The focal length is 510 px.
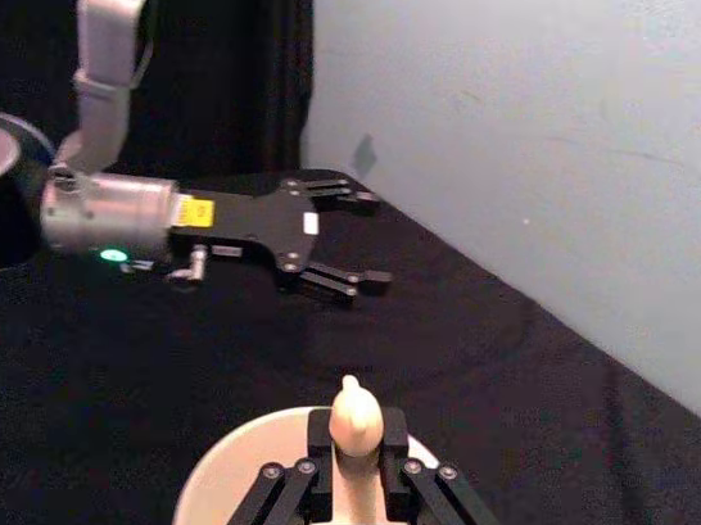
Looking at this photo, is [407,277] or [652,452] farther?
[407,277]

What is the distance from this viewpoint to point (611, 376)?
44.1 centimetres

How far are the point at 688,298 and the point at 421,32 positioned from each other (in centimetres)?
43.2

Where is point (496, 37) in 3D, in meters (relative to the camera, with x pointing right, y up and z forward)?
(0.154, 0.238, 0.537)

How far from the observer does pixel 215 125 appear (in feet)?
3.02

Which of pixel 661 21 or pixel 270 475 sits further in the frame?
pixel 661 21

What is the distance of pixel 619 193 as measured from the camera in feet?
1.47

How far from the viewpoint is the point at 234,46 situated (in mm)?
875

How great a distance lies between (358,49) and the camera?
0.77 meters

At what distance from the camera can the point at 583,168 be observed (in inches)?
18.72

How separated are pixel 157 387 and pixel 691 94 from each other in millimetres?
460

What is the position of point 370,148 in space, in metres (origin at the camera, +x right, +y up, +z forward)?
(0.030, 0.178, 0.788)

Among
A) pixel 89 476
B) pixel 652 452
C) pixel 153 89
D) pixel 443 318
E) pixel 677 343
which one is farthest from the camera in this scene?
pixel 153 89

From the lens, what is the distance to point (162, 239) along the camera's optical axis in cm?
31.7

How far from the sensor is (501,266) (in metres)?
0.58

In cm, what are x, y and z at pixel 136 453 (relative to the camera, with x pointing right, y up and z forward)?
(-13.9, -12.5, 32.3)

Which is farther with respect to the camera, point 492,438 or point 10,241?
point 492,438

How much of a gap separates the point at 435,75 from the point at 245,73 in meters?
0.42

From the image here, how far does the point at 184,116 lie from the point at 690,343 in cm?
80.9

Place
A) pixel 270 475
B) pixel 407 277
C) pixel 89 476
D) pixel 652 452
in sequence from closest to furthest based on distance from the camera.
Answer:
1. pixel 270 475
2. pixel 89 476
3. pixel 652 452
4. pixel 407 277

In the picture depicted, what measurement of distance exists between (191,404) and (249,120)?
2.274 ft

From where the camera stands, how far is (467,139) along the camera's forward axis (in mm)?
600

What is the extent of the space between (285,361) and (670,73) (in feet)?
1.25
